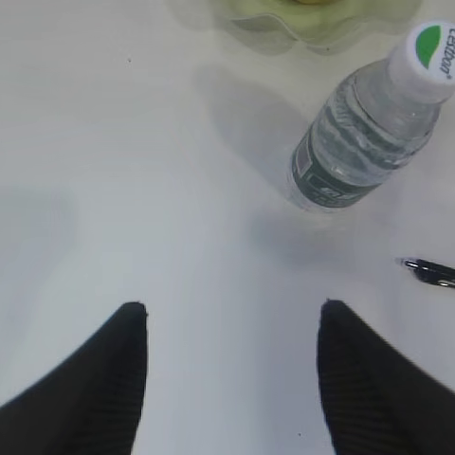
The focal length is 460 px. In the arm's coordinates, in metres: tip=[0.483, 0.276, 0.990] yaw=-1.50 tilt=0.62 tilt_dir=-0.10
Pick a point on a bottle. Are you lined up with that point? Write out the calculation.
Bottle: at (378, 118)
Going straight down, the gripper lands at: (192, 330)
Gap right in the image ≈ 0.081 m
Gap up in the image ≈ 0.102 m
Image right, in the arm's axes = (cos(yaw), sin(yaw)) = (cos(-1.50), sin(-1.50)) = (0.071, -0.997)
Image up, in the arm's axes = (-sin(yaw), cos(yaw)) = (0.997, 0.071)
Move = gap right × image right + gap up × image up = 0.081 × (0.071, -0.997) + 0.102 × (0.997, 0.071) = (0.107, -0.074) m
Goal = tip + move = (0.483, 0.276) + (0.107, -0.074) = (0.590, 0.202) m
Length of the move = √(0.107² + (-0.074)²) = 0.130 m
Lined up (within 0.02 m)? 0.130 ≥ 0.02, so no
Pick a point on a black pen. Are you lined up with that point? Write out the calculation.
Black pen: at (433, 274)
Going straight down, the gripper lands at: (192, 330)
Gap right in the image ≈ 0.177 m
Gap up in the image ≈ 0.043 m
Image right, in the arm's axes = (cos(yaw), sin(yaw)) = (cos(-1.50), sin(-1.50)) = (0.071, -0.997)
Image up, in the arm's axes = (-sin(yaw), cos(yaw)) = (0.997, 0.071)
Move = gap right × image right + gap up × image up = 0.177 × (0.071, -0.997) + 0.043 × (0.997, 0.071) = (0.055, -0.173) m
Goal = tip + move = (0.483, 0.276) + (0.055, -0.173) = (0.538, 0.103) m
Length of the move = √(0.055² + (-0.173)²) = 0.182 m
Lined up (within 0.02 m)? 0.182 ≥ 0.02, so no
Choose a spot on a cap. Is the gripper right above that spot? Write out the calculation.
Cap: at (433, 62)
Going straight down, the gripper lands at: (192, 330)
Gap right in the image ≈ 0.087 m
Gap up in the image ≈ 0.109 m
Image right, in the arm's axes = (cos(yaw), sin(yaw)) = (cos(-1.50), sin(-1.50)) = (0.071, -0.997)
Image up, in the arm's axes = (-sin(yaw), cos(yaw)) = (0.997, 0.071)
Move = gap right × image right + gap up × image up = 0.087 × (0.071, -0.997) + 0.109 × (0.997, 0.071) = (0.115, -0.079) m
Goal = tip + move = (0.483, 0.276) + (0.115, -0.079) = (0.598, 0.197) m
Length of the move = √(0.115² + (-0.079)²) = 0.140 m
Lined up (within 0.02 m)? 0.140 ≥ 0.02, so no
